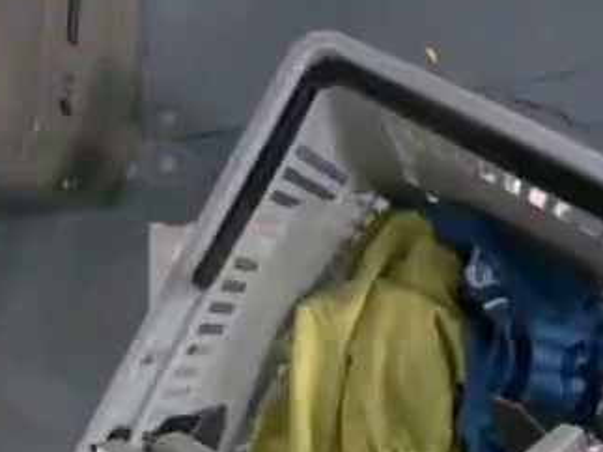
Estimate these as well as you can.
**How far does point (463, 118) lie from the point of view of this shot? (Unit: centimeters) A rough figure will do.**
35 cm.

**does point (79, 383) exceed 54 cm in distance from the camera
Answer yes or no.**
Yes.

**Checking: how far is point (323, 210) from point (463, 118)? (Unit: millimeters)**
189 mm.

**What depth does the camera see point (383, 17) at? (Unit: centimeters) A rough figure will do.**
64 cm.

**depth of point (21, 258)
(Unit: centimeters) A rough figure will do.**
77 cm.

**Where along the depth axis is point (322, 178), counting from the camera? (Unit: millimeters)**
478 mm.

